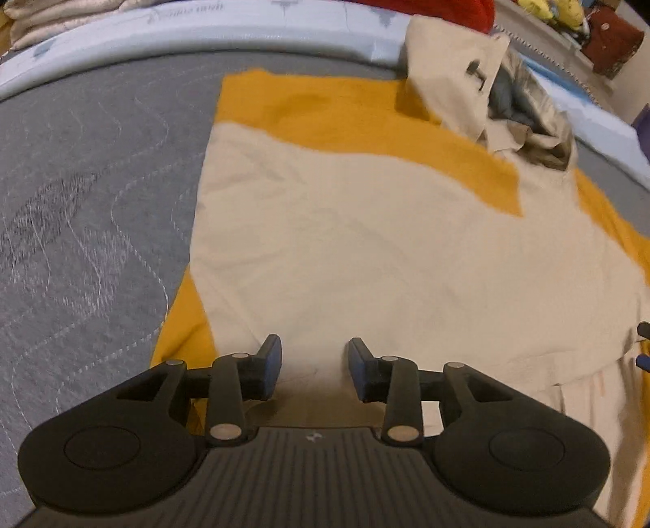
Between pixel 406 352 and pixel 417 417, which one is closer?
pixel 417 417

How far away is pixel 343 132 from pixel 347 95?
0.075 meters

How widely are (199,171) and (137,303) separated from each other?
0.375ft

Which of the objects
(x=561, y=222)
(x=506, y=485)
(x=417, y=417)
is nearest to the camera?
(x=506, y=485)

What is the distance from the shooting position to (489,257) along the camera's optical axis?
0.694 feet

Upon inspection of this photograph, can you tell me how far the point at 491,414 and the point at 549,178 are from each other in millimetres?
363

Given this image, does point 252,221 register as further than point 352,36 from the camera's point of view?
No

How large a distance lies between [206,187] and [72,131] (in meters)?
0.210

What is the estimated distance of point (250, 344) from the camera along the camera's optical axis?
0.161 metres

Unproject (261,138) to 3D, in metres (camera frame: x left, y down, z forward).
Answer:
(0.041, -0.098, 0.212)

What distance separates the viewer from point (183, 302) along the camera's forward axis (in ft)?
0.545

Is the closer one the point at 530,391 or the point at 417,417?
the point at 417,417

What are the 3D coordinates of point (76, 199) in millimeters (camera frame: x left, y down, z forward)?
(204, -60, 199)

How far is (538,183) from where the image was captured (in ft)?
0.894

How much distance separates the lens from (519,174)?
27.2 centimetres

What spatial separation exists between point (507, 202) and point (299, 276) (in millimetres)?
206

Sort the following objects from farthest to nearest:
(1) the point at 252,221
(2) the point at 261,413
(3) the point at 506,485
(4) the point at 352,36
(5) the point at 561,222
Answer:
1. (4) the point at 352,36
2. (5) the point at 561,222
3. (1) the point at 252,221
4. (2) the point at 261,413
5. (3) the point at 506,485

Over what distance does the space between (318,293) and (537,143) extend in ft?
1.115

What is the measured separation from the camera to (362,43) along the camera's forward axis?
33.4 cm

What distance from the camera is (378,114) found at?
0.254 metres

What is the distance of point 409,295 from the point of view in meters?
0.189

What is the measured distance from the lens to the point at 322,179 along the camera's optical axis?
8.31 inches

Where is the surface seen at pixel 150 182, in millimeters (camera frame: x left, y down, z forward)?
(133, -70, 216)
